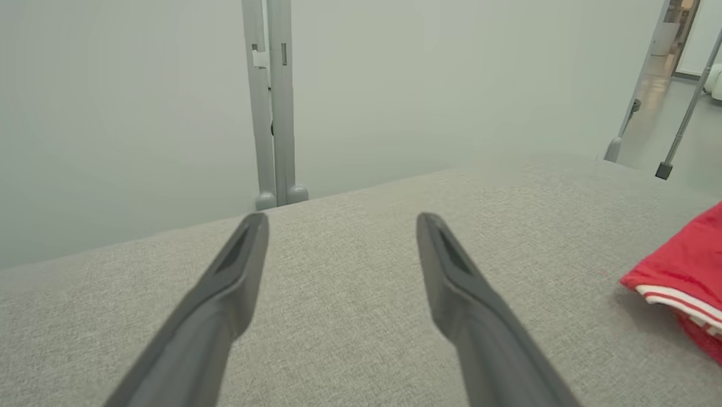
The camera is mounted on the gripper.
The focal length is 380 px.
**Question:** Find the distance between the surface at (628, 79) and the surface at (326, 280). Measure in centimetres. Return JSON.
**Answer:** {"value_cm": 112.5}

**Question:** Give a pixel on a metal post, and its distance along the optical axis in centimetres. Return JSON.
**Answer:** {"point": [282, 93], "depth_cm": 63.1}

